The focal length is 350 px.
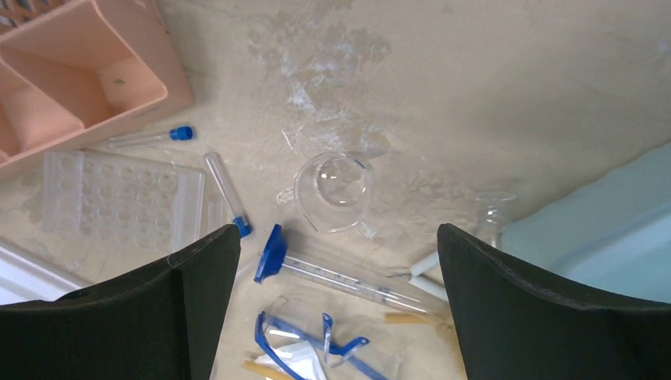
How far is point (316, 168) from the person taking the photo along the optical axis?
315 millimetres

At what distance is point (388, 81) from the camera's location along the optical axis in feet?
0.980

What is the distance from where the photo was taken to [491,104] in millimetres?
293

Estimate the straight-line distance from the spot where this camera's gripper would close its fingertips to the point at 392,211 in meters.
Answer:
0.172

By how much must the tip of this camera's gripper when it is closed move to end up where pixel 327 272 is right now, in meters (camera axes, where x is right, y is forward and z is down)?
(-0.013, 0.179, 0.058)

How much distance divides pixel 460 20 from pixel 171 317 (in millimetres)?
302

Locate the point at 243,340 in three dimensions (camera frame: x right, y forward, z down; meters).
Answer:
(-0.100, 0.348, 0.147)

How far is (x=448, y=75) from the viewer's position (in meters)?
0.293

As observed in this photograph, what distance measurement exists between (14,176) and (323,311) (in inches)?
13.39

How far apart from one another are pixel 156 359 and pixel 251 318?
27.8 centimetres

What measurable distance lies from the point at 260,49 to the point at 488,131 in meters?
0.213

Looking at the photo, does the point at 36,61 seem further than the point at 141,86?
No

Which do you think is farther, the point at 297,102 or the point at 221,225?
the point at 221,225

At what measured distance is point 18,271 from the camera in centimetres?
35.0

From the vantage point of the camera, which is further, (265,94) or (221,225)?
(221,225)

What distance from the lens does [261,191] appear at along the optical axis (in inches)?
12.74

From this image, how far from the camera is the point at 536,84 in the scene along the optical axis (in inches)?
11.33

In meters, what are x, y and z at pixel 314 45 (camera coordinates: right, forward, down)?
(-0.024, 0.300, -0.132)

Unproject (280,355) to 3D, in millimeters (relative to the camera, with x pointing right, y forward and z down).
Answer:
(-61, 342, 159)

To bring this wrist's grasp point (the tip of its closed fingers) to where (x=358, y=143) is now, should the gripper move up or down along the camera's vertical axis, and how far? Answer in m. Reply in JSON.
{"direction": "up", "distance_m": 0.062}

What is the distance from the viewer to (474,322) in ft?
0.359

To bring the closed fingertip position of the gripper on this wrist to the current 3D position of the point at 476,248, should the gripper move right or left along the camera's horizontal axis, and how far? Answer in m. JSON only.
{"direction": "right", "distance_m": 0.045}

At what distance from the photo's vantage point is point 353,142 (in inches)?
12.17

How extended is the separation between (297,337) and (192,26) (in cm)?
30.9

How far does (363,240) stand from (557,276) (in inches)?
9.33
